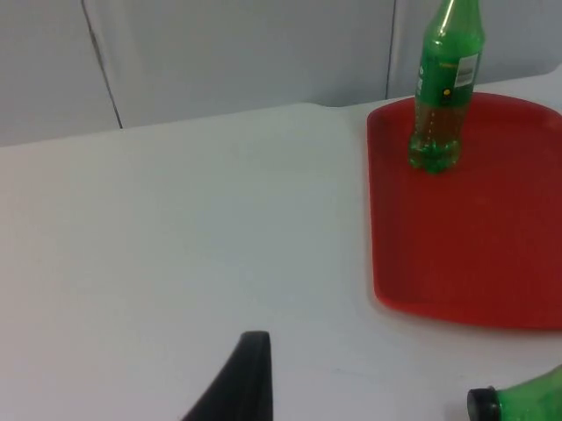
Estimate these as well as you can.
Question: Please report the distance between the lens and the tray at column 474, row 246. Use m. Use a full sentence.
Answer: The tray at column 474, row 246 sits 0.565 m from the camera.

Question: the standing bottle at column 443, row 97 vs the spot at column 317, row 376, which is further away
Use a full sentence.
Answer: In terms of distance to the camera, between the standing bottle at column 443, row 97 and the spot at column 317, row 376 the larger belongs to the standing bottle at column 443, row 97.

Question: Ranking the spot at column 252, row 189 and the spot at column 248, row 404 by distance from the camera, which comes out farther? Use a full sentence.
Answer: As for the spot at column 252, row 189 and the spot at column 248, row 404, the farther away is the spot at column 252, row 189.

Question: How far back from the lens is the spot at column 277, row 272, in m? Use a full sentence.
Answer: Measured from the camera, the spot at column 277, row 272 is 0.551 m away.

